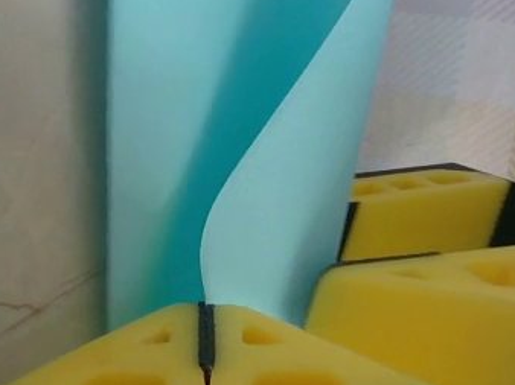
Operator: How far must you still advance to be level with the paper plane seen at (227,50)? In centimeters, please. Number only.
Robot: 2.9
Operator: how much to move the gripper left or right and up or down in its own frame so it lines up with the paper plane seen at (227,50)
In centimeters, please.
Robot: right 0.3; up 3.7
